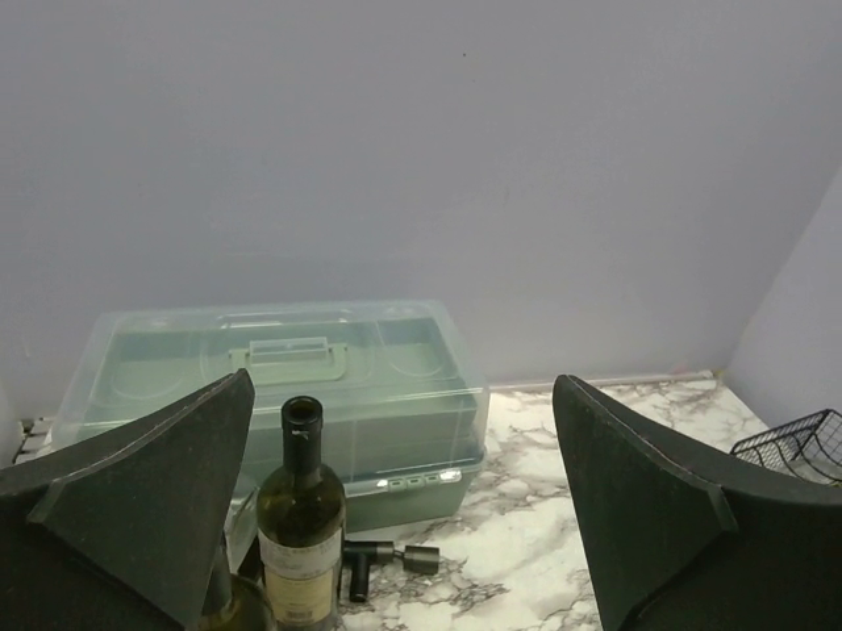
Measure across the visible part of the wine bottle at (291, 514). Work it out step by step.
Physical size ≈ 6.9 cm
Edge pixels: (257, 514), (345, 514)
Apparent size = 345 − 257 = 88 px
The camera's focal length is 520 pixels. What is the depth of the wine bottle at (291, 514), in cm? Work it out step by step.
Depth = focal length × physical size / apparent size = 520 × 6.9 / 88 = 40.8 cm
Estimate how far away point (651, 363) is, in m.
0.94
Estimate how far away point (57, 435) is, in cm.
43.5
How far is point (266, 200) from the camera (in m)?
0.61
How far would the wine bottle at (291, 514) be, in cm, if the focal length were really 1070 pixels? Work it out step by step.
Depth = focal length × physical size / apparent size = 1070 × 6.9 / 88 = 83.9 cm
